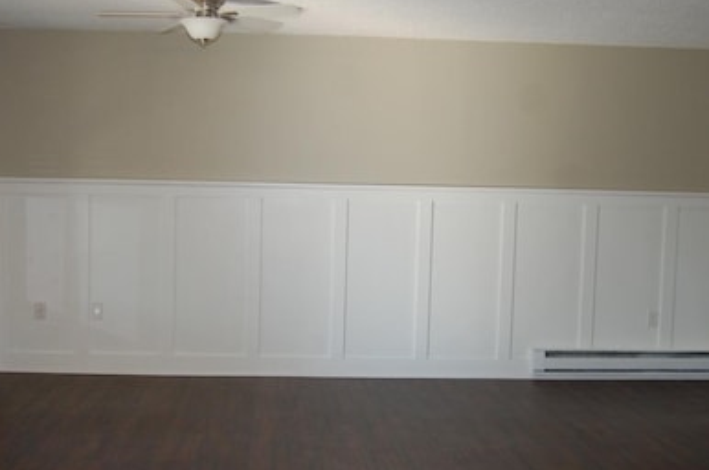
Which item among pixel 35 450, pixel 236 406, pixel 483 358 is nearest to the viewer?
pixel 35 450

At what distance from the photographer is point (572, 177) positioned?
569cm

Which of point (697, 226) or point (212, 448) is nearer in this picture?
point (212, 448)

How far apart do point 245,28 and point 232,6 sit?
27.5 inches

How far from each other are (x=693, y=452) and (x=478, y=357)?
1.70 metres

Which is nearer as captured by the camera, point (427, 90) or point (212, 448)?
point (212, 448)

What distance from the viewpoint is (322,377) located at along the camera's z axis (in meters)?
5.49

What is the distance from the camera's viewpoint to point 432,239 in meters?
5.57

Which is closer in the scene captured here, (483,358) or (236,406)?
(236,406)

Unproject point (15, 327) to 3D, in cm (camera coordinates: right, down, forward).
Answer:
(-235, 64, 535)

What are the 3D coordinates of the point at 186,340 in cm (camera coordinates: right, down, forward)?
(-117, 74, 543)

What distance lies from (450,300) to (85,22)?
3.08m

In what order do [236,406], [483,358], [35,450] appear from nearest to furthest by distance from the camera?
1. [35,450]
2. [236,406]
3. [483,358]

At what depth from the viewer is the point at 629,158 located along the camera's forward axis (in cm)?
573

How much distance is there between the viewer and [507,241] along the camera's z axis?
5634mm

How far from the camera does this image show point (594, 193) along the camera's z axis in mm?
5685

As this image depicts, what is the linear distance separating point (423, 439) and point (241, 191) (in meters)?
2.16

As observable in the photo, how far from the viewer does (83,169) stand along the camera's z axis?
5350 mm

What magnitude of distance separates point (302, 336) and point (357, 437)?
1.35 m

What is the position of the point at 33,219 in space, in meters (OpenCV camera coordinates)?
(-2.20, -0.11, 5.32)

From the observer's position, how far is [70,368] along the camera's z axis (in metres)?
5.37

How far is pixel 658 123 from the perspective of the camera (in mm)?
5738

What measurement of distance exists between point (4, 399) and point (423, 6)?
340 centimetres
